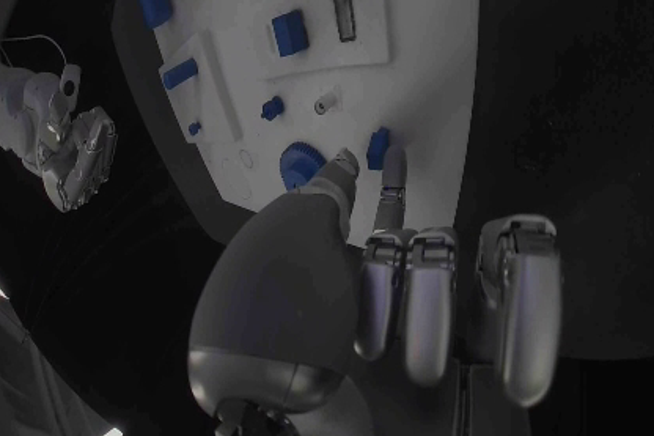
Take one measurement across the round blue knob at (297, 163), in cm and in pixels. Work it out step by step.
Physical size ≈ 4.0 cm
Opposite edges: (283, 178), (313, 148)
Apparent size = sqrt((313 - 283)^2 + (178 - 148)^2) = 42 px
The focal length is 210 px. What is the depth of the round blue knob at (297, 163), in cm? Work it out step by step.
Depth = focal length * physical size / apparent size = 210 * 4.0 / 42 = 20.0 cm
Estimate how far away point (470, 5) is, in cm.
8.3
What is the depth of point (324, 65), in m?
0.134
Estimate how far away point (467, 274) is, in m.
0.198
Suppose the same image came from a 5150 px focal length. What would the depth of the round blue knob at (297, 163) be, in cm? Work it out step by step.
Depth = focal length * physical size / apparent size = 5150 * 4.0 / 42 = 490.5 cm
